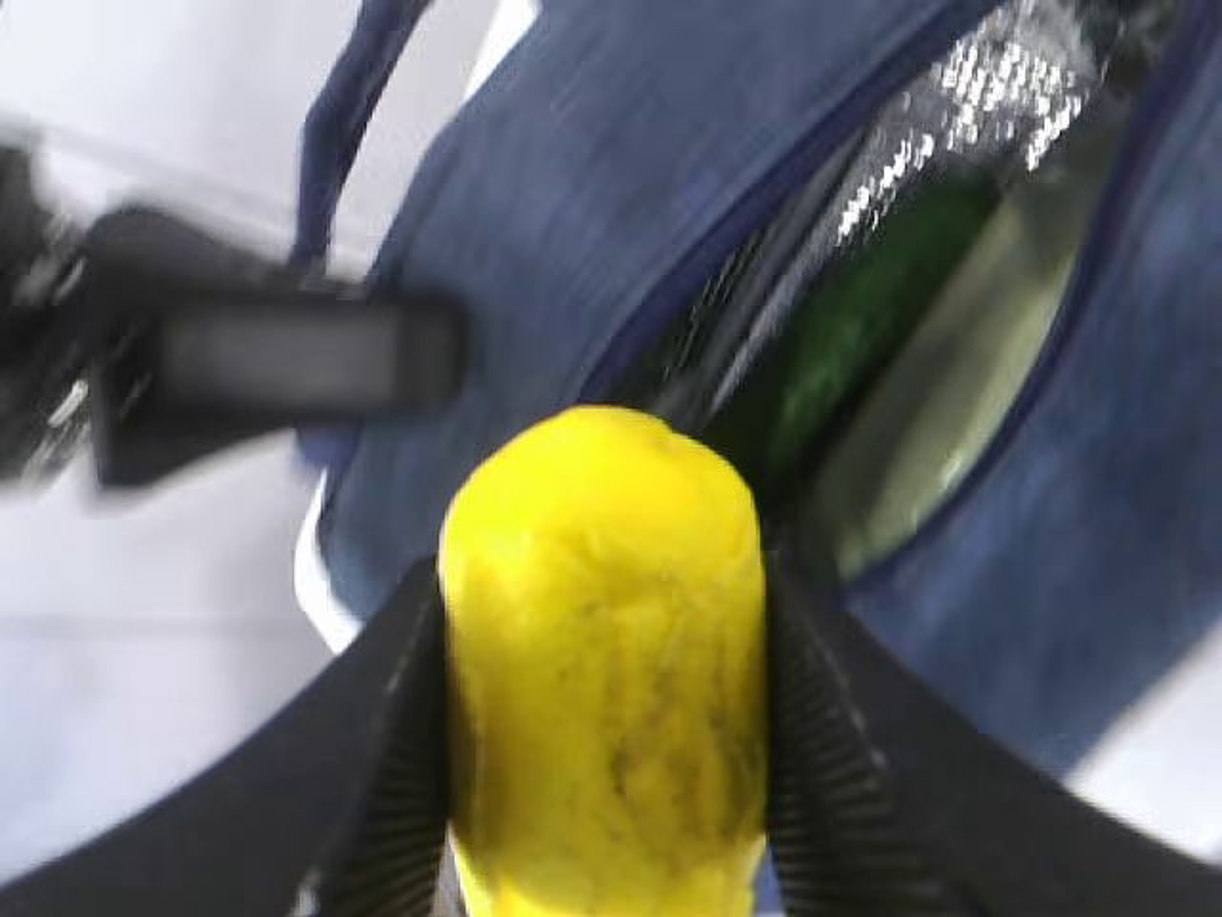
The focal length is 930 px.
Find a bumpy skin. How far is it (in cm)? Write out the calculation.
Location: (604, 564)
Opposite edges: (449, 665), (762, 660)
Apparent size = sqrt((762 - 449)^2 + (665 - 660)^2) = 313 px
True size ≈ 3.4 cm
Depth = focal length * true size / apparent size = 930 * 3.4 / 313 = 10.1 cm
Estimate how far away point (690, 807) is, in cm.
10.4
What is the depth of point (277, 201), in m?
0.775
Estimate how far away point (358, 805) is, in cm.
6.9
